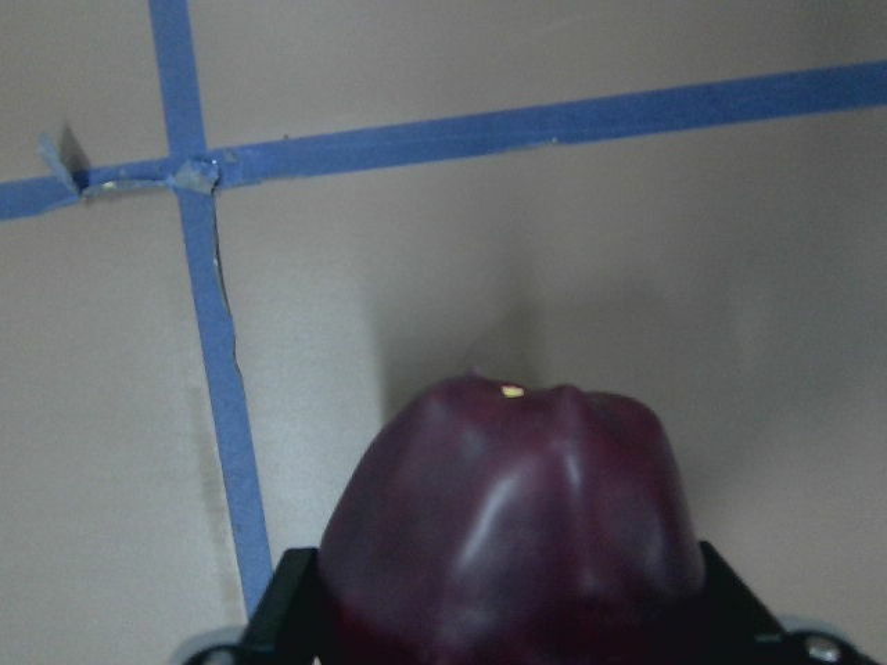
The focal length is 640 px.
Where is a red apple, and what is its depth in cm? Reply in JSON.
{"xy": [509, 527], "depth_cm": 13.8}
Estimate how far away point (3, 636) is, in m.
0.198
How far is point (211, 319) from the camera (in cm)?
17.3
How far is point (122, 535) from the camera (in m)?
0.187
